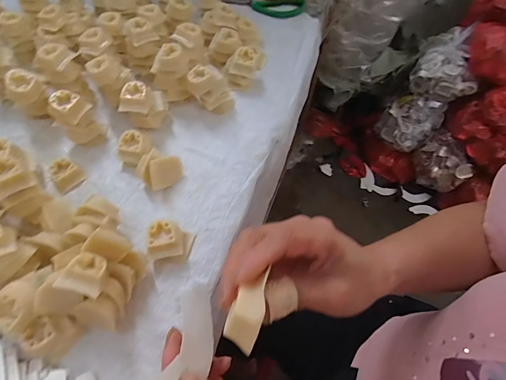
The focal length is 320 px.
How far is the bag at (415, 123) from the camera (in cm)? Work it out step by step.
Opposite edges: (446, 102), (400, 151)
True span ~ 23.9 cm
Apparent span = sqrt((446 - 400)**2 + (151 - 102)**2) = 67 px
Distance = focal length * true span / apparent span = 320 * 23.9 / 67 = 114.1 cm
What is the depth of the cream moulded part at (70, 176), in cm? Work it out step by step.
Opposite edges: (55, 160), (75, 187)
True span ~ 4.3 cm
Apparent span = sqrt((75 - 55)**2 + (187 - 160)**2) = 34 px
Distance = focal length * true span / apparent span = 320 * 4.3 / 34 = 40.5 cm
